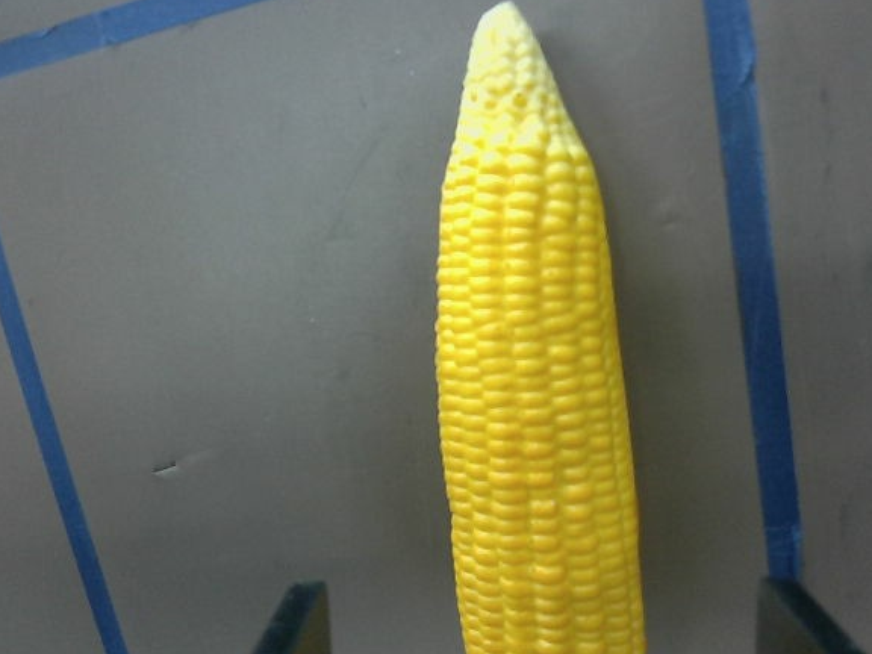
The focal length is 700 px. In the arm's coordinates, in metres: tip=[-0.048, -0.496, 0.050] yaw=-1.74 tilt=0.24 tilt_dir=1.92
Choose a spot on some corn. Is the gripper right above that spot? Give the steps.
Corn: at (536, 456)
Going straight down, the gripper lands at: (538, 589)
Error right in the picture ≈ 0.000 m
Error up in the picture ≈ 0.032 m
Picture right, in the arm's axes = (cos(yaw), sin(yaw)) = (cos(-1.74), sin(-1.74)) = (-0.168, -0.986)
Picture up, in the arm's axes = (-sin(yaw), cos(yaw)) = (0.986, -0.168)
Move = error right × picture right + error up × picture up = 0.000 × (-0.168, -0.986) + 0.032 × (0.986, -0.168) = (0.032, -0.005) m
Target = tip + move = (-0.048, -0.496) + (0.032, -0.005) = (-0.016, -0.501) m
Length of the move = √(0.032² + (-0.005)²) = 0.032 m
Lined up (within 0.02 m)? 0.032 ≥ 0.02, so no
